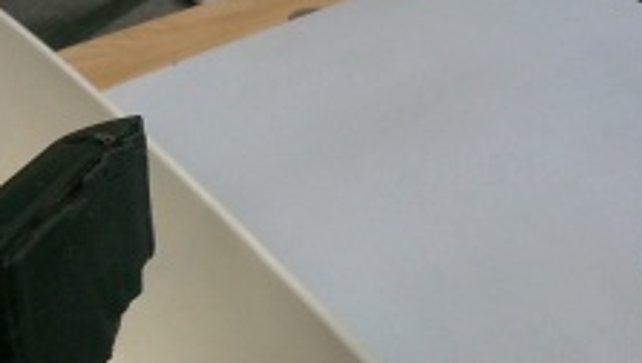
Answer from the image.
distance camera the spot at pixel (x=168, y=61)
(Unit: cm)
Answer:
approximately 49.1 centimetres
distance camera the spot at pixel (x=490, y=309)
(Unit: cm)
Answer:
approximately 31.1 centimetres
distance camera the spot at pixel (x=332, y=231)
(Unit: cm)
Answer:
approximately 34.3 centimetres
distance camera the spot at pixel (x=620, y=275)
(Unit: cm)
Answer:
approximately 33.1 centimetres
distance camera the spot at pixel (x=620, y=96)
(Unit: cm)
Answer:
approximately 45.8 centimetres
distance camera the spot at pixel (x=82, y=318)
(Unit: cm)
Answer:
approximately 7.9 centimetres
